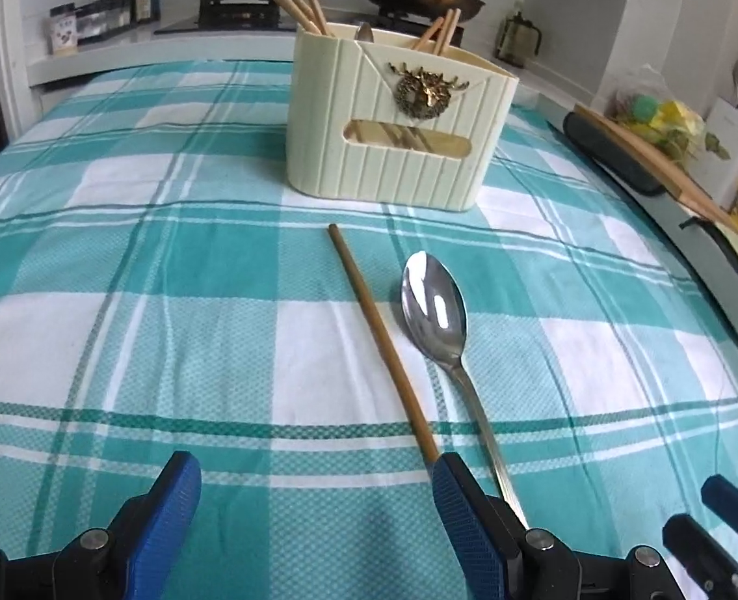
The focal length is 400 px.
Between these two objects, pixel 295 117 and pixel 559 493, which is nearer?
pixel 559 493

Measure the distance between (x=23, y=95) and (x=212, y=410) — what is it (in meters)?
0.799

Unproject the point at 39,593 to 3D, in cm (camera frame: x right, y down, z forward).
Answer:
(-6.6, 5.8, 4.3)

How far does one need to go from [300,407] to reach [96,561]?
0.387 feet

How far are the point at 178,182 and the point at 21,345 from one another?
0.579ft

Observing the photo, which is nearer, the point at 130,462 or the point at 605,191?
the point at 130,462

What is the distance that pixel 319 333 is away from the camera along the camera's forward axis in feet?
0.663

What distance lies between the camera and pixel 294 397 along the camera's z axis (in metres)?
0.172

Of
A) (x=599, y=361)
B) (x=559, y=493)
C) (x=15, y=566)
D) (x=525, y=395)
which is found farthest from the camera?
(x=599, y=361)

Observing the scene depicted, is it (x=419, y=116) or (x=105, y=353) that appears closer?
(x=105, y=353)

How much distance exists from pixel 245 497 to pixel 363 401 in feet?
0.223

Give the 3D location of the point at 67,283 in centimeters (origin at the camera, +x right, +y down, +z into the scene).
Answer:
(-17.5, -1.6, 18.9)

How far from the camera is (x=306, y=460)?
5.98 inches

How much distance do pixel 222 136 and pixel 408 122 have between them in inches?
7.69

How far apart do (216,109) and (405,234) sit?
300 mm

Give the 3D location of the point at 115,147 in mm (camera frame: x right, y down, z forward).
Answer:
(-239, -160, 317)

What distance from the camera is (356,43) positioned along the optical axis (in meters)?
0.217

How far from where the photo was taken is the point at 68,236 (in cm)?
21.7

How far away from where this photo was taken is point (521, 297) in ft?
0.869

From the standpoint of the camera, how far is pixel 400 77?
23.8cm

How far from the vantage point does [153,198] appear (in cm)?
26.2

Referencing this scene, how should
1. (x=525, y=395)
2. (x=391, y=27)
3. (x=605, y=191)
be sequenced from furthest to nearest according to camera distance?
(x=391, y=27)
(x=605, y=191)
(x=525, y=395)

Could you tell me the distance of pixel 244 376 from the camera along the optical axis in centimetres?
17.3
